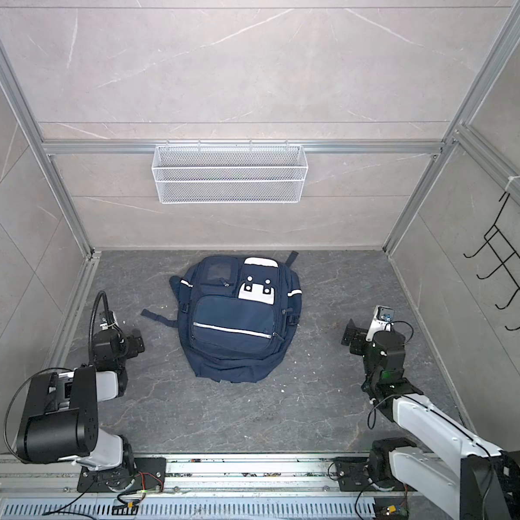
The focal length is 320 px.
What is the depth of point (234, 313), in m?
0.95
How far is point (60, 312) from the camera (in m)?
1.09
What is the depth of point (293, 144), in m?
0.92
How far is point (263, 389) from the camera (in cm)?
88.5
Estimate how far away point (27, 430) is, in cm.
44.4
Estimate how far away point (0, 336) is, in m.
0.80
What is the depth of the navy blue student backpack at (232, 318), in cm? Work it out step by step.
Actual size ~ 43.6 cm
Opposite edges: (163, 323), (300, 314)
Size in pixels = sqrt((300 - 163)**2 + (323 - 314)**2) = 137 px
Distance = focal length * actual size / size in pixels = 320 * 43.6 / 137 = 101.8 cm
